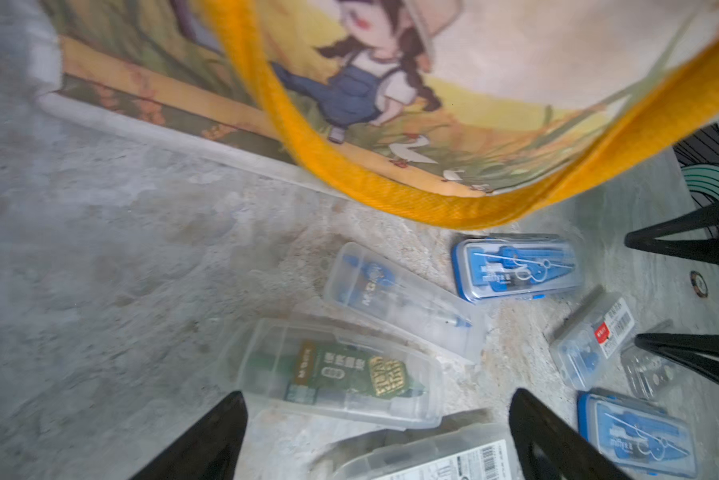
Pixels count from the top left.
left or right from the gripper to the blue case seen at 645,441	right
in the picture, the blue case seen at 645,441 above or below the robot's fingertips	below
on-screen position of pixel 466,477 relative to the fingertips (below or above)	below
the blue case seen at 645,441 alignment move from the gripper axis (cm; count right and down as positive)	25.5, 18.3
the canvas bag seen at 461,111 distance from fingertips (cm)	12.0
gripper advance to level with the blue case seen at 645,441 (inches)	3.4
